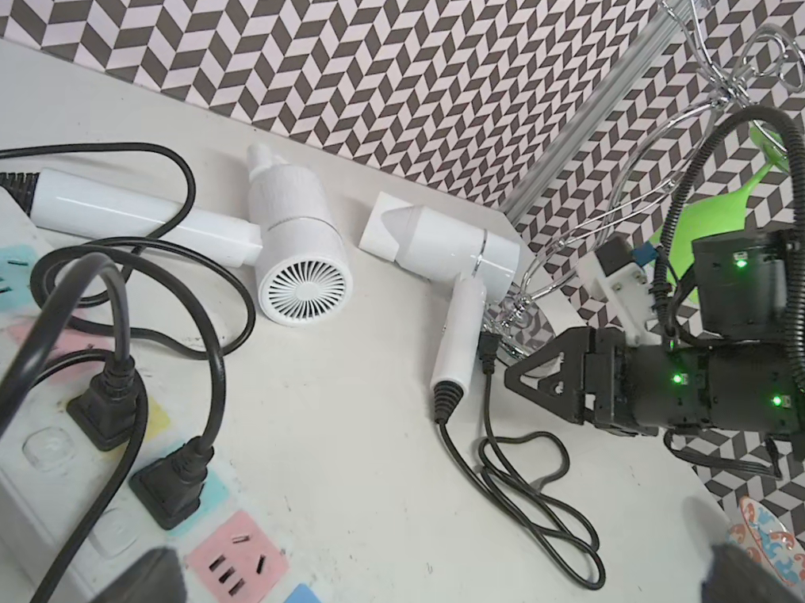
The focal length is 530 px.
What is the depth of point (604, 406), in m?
0.376
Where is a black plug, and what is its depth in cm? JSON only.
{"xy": [171, 481], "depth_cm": 22.9}
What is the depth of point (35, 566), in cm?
20.7
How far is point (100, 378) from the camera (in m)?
0.228
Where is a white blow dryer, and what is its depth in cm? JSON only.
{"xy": [287, 240], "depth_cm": 38.0}
